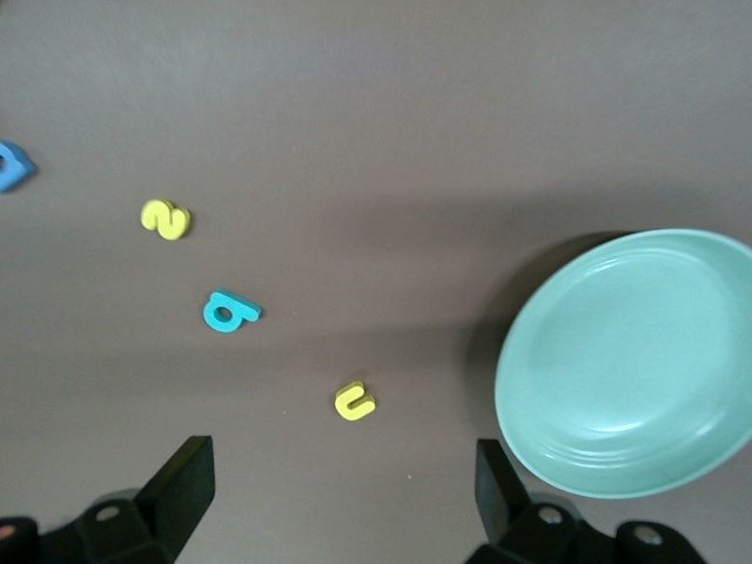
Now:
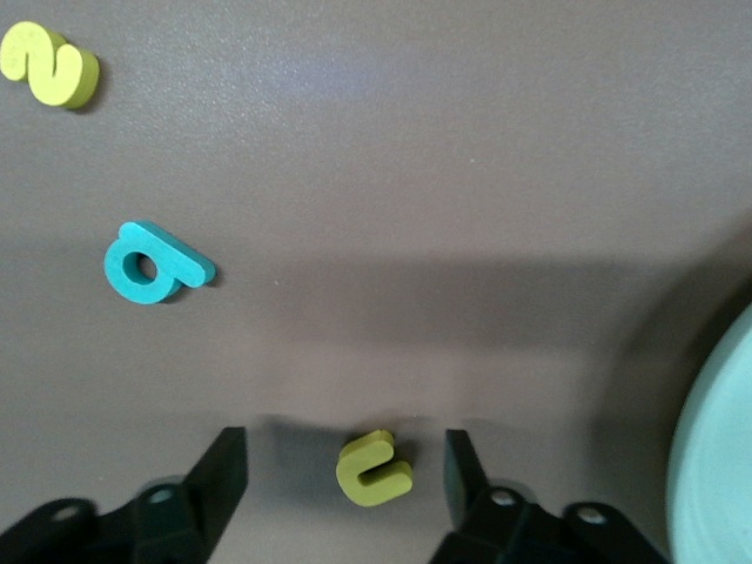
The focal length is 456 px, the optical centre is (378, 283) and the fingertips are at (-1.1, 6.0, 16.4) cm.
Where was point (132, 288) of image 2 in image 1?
[219, 325]
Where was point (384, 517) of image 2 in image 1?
[362, 425]
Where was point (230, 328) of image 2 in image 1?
[272, 338]
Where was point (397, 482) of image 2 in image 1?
[367, 406]
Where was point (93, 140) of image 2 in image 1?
[191, 251]
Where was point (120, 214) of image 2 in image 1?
[207, 286]
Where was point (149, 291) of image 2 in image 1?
[229, 325]
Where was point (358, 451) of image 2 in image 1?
[346, 392]
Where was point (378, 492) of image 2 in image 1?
[358, 412]
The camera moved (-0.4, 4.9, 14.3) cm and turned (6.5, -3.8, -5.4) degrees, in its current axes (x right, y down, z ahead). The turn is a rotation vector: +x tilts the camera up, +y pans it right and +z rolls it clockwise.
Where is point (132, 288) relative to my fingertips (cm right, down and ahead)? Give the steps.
In image 1: (219, 325)
Lens distortion: small
With the camera's turn undone = (219, 325) rotated by (-6.5, 3.8, 5.4) degrees = (244, 363)
Shift in x = 244 - 132 = 112 px
Pixels from centre = 244 - 378 = -134 px
Depth = (focal length · move right - pixels from centre · move ahead) / shift = (456 · (-0.4) - (-134) · 14.3) / 112 = (-182.4 - (-1916.2)) / 112 = 1733.8 / 112 = 15.5 cm
Right of the camera = (x - centre x) · depth / focal length = (132 - 378) · 15.5 / 456 = -8.4 cm
Down from the camera = (y - centre y) · depth / focal length = (288 - 283) · 15.5 / 456 = 0.2 cm
Offset = (right, down, depth) - fingertips = (-8.4, 0.2, 15.5) - (-1.1, 6.0, 16.4) = (-7.3, -5.8, -0.9) cm
Between the fingers? no
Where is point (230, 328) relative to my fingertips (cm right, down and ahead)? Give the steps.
In image 1: (272, 338)
Lens distortion: small
With the camera's turn undone = (272, 338) rotated by (-6.5, 3.8, 5.4) degrees = (295, 381)
Shift in x = 295 - 230 = 65 px
Pixels from centre = 295 - 378 = -83 px
Depth = (focal length · move right - pixels from centre · move ahead) / shift = (456 · (-0.4) - (-83) · 14.3) / 65 = (-182.4 - (-1186.9)) / 65 = 1004.5 / 65 = 15.5 cm
Right of the camera = (x - centre x) · depth / focal length = (230 - 378) · 15.5 / 456 = -5.0 cm
Down from the camera = (y - centre y) · depth / focal length = (328 - 283) · 15.5 / 456 = 1.5 cm
Offset = (right, down, depth) - fingertips = (-5.0, 1.5, 15.5) - (-1.1, 6.0, 16.4) = (-3.9, -4.5, -0.9) cm
Between the fingers? no
